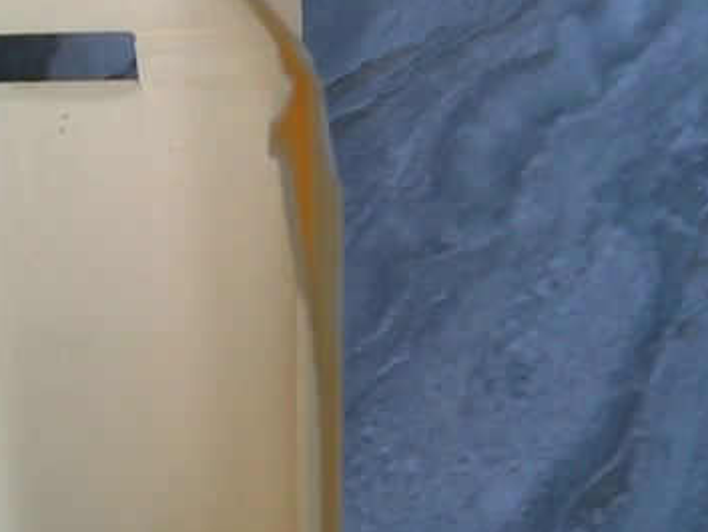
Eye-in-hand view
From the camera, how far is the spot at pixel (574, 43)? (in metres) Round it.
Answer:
0.16 metres
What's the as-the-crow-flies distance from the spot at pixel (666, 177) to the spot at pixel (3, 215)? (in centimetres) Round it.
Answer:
14 centimetres
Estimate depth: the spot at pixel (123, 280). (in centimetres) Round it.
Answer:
11 centimetres
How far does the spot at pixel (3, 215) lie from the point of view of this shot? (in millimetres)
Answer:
109 millimetres
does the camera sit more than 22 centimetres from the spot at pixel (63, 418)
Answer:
No
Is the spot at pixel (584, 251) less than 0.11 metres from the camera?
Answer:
No
